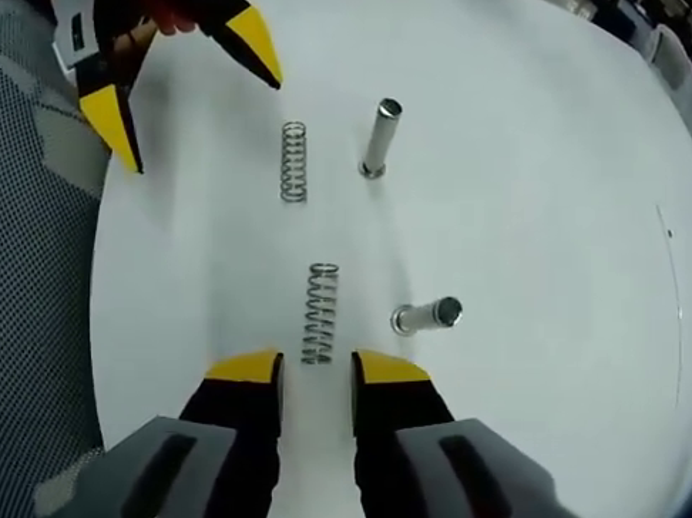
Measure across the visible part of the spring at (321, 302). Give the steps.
True span ≈ 5.4 cm
Endpoints: (316, 363), (325, 263)
Span in pixels = √((325 - 316)² + (363 - 263)²) = 100 px
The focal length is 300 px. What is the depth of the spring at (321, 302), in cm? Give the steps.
Depth = focal length · true span / span in pixels = 300 · 5.4 / 100 = 16.2 cm
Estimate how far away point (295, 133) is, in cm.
20.0
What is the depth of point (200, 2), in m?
0.13
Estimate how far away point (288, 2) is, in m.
0.28
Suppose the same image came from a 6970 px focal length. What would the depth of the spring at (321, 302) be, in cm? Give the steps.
Depth = focal length · true span / span in pixels = 6970 · 5.4 / 100 = 376.4 cm
